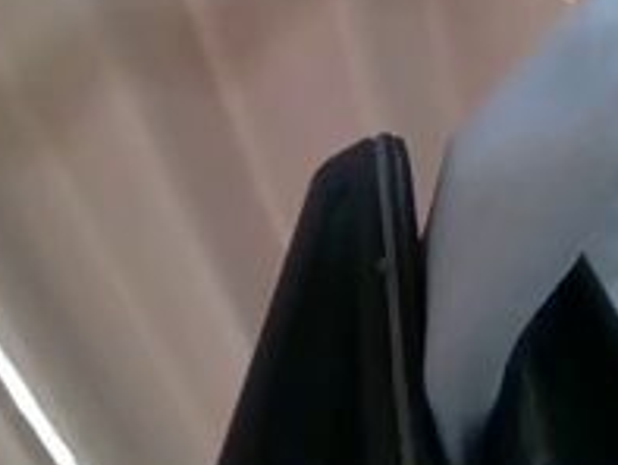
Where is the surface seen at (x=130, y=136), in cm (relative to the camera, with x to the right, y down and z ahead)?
(-15.2, -8.1, 86.3)

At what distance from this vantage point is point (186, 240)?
932 mm

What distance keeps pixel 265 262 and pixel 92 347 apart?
179mm

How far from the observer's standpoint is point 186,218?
920 millimetres

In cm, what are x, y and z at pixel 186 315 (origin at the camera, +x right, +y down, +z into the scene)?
(-11.7, 7.9, 97.4)

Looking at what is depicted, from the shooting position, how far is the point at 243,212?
92.8cm

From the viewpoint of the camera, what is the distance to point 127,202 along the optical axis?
893 mm

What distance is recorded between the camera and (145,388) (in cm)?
100.2

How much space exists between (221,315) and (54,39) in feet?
1.037

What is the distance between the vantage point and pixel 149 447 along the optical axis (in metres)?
1.041

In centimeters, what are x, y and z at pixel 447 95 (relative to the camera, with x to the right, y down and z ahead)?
(12.4, -12.4, 91.4)

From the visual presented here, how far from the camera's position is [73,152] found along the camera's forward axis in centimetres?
85.6

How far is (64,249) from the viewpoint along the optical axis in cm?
89.8

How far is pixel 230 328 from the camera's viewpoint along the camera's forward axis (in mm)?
994
